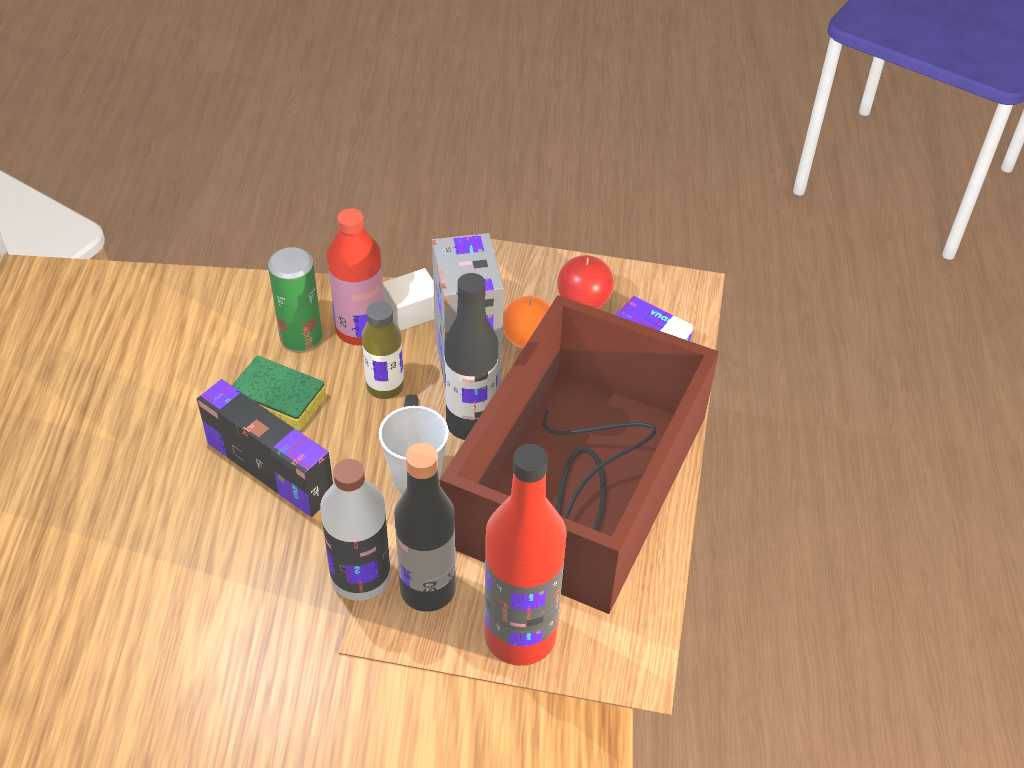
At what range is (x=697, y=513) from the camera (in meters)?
2.50

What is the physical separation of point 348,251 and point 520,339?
0.24 meters

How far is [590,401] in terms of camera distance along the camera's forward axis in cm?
157.0

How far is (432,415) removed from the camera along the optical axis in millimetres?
1454

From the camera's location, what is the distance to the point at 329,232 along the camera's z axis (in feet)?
9.80

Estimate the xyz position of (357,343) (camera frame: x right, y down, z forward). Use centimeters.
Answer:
(-19.3, -5.1, 162.6)

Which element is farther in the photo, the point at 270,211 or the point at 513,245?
the point at 270,211

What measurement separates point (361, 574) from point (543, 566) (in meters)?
0.23

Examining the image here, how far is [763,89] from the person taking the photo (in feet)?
11.11

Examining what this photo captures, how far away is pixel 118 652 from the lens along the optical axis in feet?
4.40

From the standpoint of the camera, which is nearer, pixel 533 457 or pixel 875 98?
pixel 533 457

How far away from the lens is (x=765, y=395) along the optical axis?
2.70 metres

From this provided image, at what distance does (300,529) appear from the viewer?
144.5cm

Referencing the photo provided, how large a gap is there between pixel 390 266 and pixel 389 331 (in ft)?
4.73

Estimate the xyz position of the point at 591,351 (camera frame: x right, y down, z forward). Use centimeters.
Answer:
(9.5, -3.9, 154.6)

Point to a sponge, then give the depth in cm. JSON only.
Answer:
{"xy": [282, 390], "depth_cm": 153.9}

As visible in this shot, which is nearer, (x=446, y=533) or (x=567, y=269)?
(x=446, y=533)

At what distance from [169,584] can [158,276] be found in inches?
18.83
